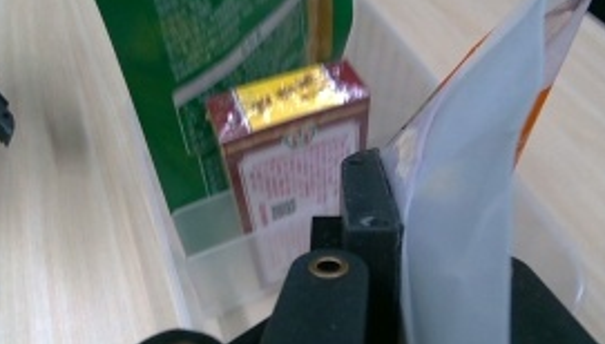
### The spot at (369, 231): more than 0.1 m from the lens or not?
no

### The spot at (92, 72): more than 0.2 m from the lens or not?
yes

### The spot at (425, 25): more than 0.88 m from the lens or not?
no

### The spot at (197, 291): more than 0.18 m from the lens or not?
yes

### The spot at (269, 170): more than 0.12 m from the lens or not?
yes

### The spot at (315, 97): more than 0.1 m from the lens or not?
yes

